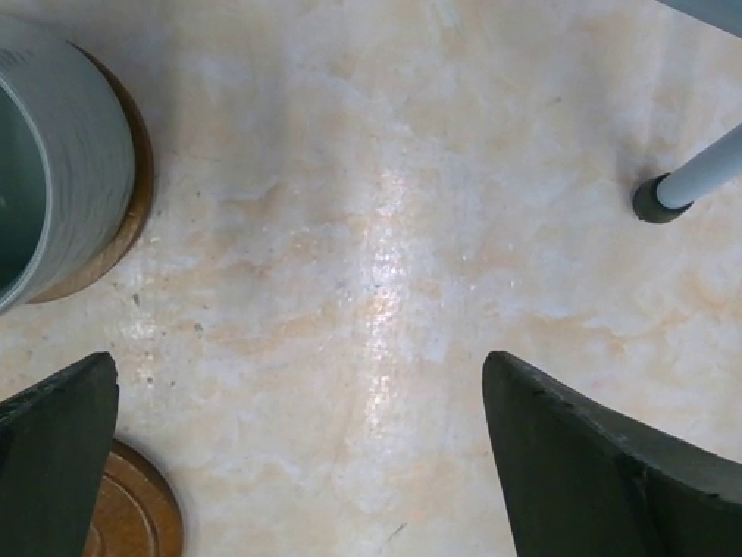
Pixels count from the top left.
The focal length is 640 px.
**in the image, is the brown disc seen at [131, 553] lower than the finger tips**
yes

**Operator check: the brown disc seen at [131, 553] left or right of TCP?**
left

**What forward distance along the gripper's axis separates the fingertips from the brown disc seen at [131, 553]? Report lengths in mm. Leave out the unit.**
9

